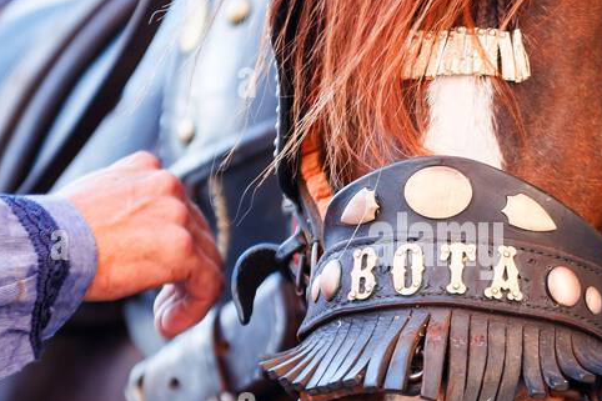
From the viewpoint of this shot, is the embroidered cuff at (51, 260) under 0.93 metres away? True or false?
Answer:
False
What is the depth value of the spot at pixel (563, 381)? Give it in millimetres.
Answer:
1399 millimetres, roughly.
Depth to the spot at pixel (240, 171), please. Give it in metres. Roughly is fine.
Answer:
Approximately 1.75 metres.
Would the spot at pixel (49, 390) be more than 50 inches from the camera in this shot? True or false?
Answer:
True
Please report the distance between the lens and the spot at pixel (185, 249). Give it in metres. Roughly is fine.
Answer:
Looks like 1.71 metres.
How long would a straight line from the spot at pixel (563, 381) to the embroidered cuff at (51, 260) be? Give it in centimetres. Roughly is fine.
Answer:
42 centimetres
